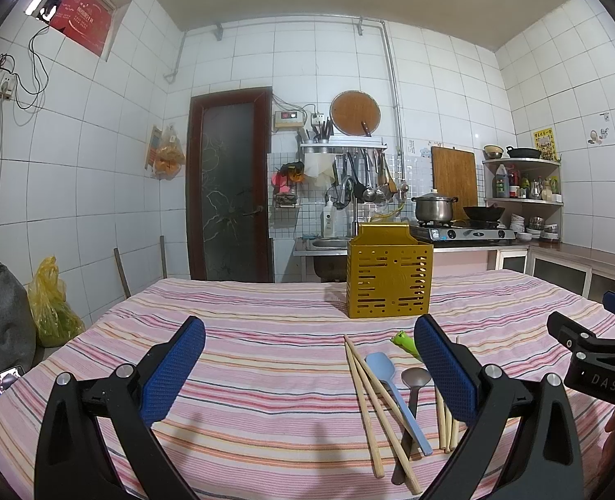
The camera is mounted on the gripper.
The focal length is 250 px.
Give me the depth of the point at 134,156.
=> 1329 millimetres
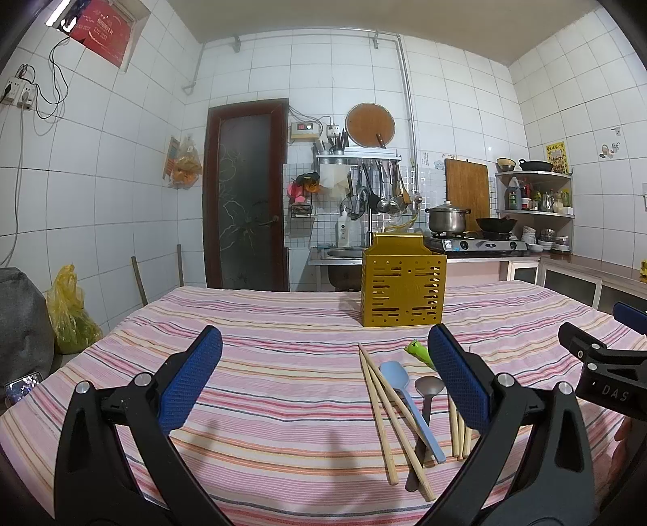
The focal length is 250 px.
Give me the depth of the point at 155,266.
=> 1434 millimetres
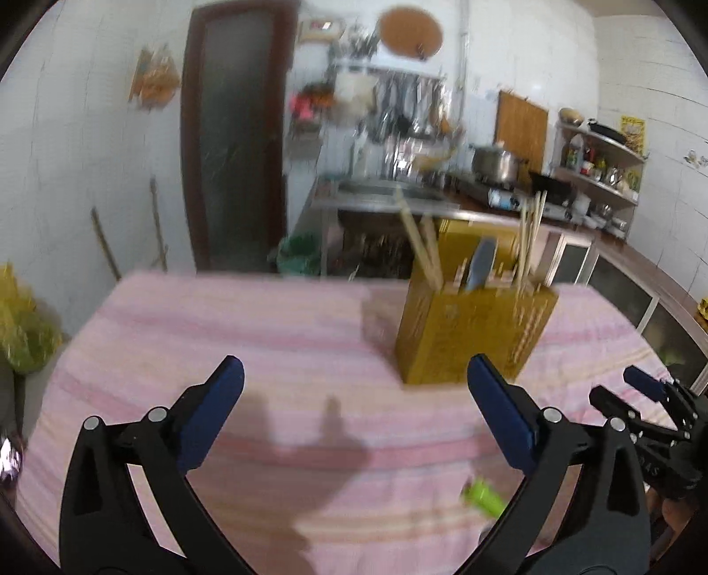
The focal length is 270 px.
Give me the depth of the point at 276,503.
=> 160 millimetres
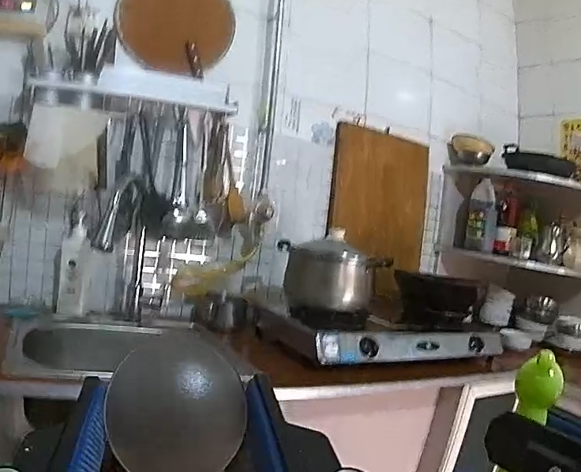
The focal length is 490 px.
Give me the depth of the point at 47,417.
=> 844 millimetres
